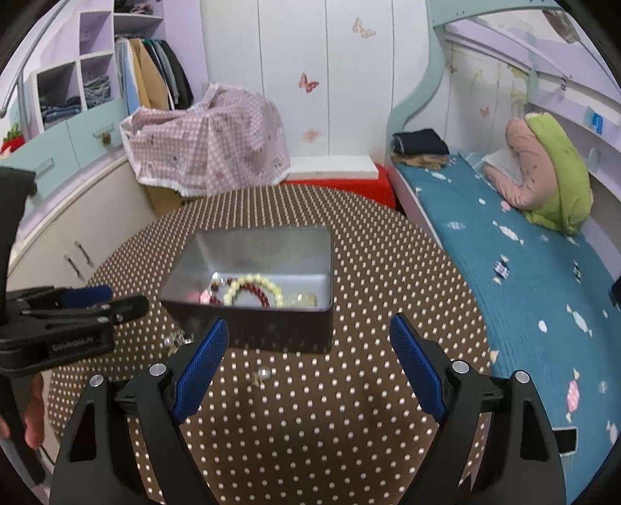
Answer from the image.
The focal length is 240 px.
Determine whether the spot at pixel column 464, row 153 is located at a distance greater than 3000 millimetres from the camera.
no

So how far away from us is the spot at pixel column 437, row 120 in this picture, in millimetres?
1224 millimetres

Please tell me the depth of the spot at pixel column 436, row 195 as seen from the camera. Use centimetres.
96.5 centimetres

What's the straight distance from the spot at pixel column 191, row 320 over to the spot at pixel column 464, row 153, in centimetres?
183.2 centimetres

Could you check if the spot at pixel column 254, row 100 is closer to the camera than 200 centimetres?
yes

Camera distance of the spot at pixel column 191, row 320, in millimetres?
183 millimetres

